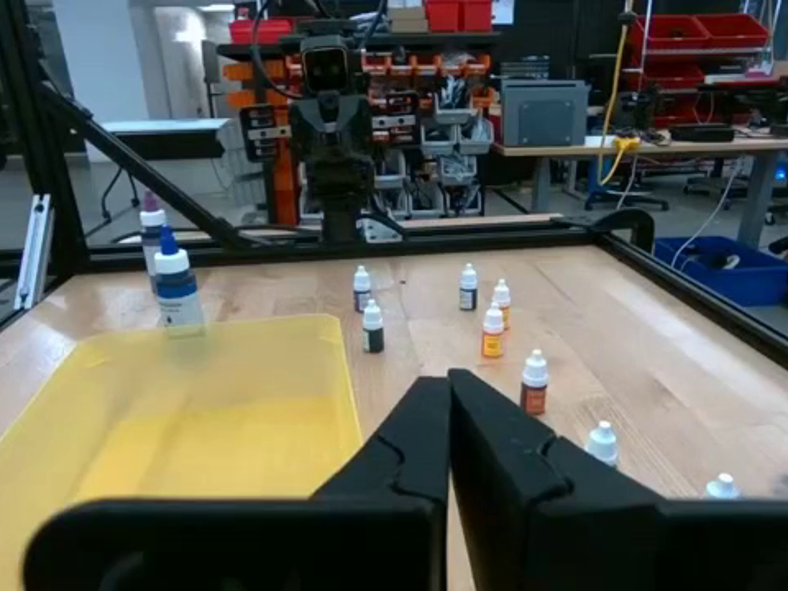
Prompt: Camera frame question: should the TCP go up or down to point at the white bottle @ column 601, row 437?
Response: That's a move down.

Prompt: In this wrist-cam shot, is the white bottle @ column 601, row 437 on the left or the right side of the fingers?
Response: I'm going with right.

Prompt: how much further does the gripper need to advance to be level with the white bottle @ column 601, row 437
No need to be exact.
Response: About 16 cm along the axis.

